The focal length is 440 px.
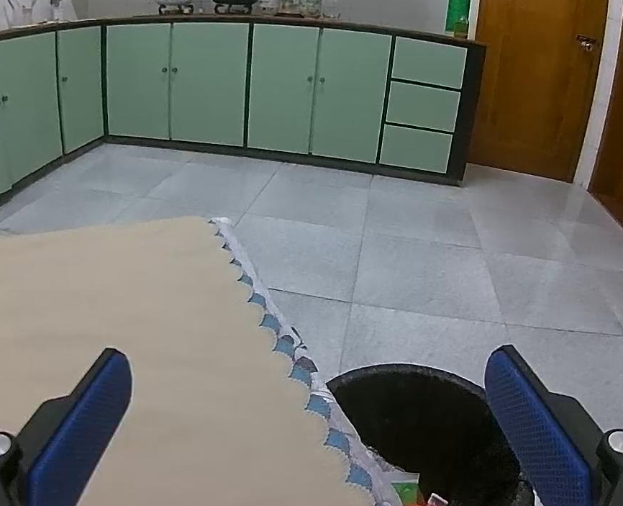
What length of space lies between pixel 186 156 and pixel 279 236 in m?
0.989

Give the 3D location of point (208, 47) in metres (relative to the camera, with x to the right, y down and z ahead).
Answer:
(-0.541, -1.067, 2.077)

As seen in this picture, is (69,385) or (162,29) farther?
(162,29)

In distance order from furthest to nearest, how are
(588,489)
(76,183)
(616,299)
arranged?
(76,183), (616,299), (588,489)

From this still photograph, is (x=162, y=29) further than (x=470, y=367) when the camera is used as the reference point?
Yes

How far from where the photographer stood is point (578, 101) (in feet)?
7.507

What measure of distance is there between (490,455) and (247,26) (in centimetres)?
210.2

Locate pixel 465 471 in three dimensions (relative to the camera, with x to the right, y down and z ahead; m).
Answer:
(0.249, 0.358, 0.624)

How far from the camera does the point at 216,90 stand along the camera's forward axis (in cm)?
218.9

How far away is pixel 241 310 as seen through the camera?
0.433 metres

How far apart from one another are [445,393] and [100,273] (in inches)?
20.72

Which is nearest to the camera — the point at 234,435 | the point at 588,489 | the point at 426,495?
the point at 588,489

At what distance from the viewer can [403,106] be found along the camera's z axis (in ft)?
6.783

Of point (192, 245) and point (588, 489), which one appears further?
point (192, 245)

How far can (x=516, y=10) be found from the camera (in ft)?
6.926

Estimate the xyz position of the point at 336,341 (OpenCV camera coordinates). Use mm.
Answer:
(66, 236, 1156)

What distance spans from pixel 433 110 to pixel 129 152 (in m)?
1.676

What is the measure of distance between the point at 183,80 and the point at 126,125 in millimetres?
480

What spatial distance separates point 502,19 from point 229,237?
2424mm

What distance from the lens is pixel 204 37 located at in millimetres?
2054

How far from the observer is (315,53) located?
2.010m

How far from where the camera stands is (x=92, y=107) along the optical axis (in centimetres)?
222.3

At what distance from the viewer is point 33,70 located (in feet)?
5.420
